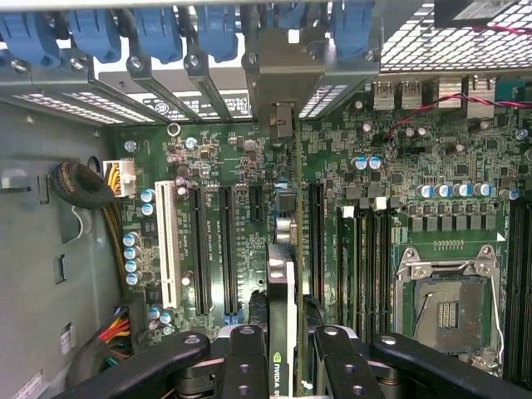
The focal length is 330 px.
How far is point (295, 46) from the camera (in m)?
0.112
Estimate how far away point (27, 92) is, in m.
0.125
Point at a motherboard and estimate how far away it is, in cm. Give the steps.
Location: (405, 230)
Edge pixels: (122, 206), (508, 240)
Apparent span = √((508 - 122)² + (240 - 206)²) = 387 px
Actual span ≈ 27.5 cm
Distance = focal length · actual span / apparent span = 330 · 27.5 / 387 = 23.4 cm
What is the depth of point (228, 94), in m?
0.149
